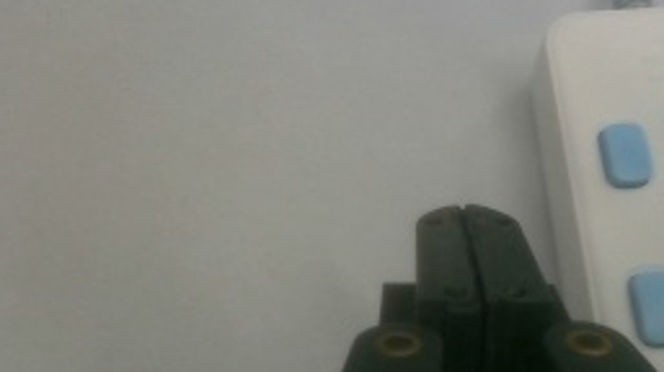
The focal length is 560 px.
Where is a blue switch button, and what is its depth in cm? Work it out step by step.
Pixel: (623, 145)
Opposite edges: (604, 161), (646, 150)
Apparent size = √((646 - 604)² + (161 - 150)²) = 43 px
Real size ≈ 1.2 cm
Distance from the camera = focal length × real size / apparent size = 560 × 1.2 / 43 = 15.6 cm
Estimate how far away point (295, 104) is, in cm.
19.0
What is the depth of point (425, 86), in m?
0.192
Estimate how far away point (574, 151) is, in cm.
15.3
